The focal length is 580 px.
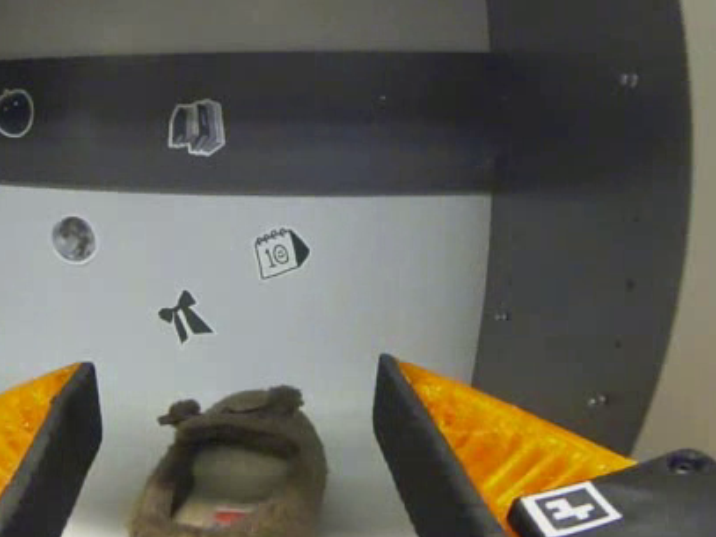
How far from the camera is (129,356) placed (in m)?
0.430

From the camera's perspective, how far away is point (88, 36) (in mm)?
364

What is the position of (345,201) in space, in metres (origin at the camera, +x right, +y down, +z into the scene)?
(-0.009, -0.055, 0.412)

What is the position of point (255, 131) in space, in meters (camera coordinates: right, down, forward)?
(-0.074, -0.113, 0.394)

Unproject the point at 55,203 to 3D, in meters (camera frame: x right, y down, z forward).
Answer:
(-0.237, -0.050, 0.394)

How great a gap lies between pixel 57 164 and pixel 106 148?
0.046 m

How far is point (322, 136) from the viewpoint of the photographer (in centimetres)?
39.9

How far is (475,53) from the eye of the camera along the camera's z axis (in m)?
0.394

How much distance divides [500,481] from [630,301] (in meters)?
0.150

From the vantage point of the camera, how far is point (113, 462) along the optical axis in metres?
0.348

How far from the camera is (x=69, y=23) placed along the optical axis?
360 mm

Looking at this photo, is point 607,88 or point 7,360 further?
point 7,360

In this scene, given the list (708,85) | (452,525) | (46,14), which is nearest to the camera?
(452,525)

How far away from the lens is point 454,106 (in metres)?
0.402

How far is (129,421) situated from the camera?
41.0 centimetres

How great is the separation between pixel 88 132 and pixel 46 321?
185 millimetres

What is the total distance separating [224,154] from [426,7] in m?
0.201

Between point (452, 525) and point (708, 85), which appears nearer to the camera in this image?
point (452, 525)

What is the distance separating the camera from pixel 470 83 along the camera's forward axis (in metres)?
0.399

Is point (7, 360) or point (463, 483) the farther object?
point (7, 360)

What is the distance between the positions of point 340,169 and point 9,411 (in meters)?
0.326

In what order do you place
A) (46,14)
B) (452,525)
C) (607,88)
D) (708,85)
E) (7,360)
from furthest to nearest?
(7,360)
(46,14)
(607,88)
(708,85)
(452,525)

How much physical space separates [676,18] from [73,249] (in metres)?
0.430
